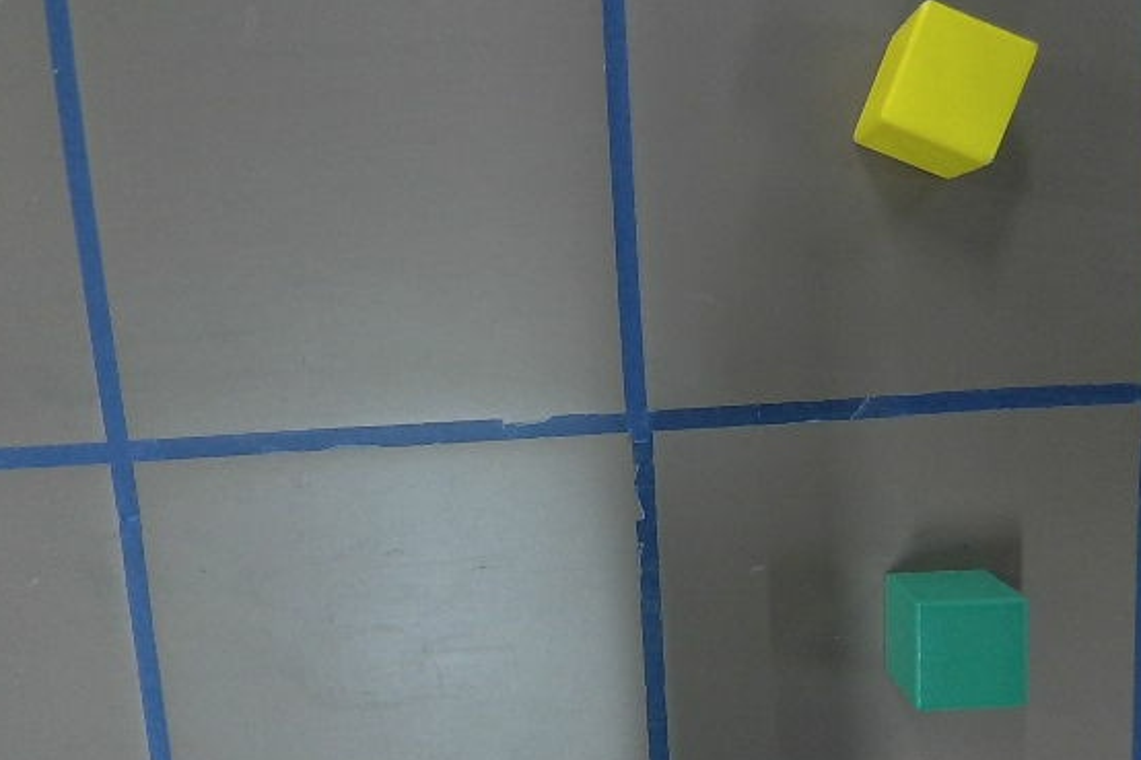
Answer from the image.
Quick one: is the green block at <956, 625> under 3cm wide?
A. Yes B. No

B.

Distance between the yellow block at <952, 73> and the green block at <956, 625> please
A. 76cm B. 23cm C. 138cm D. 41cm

B.

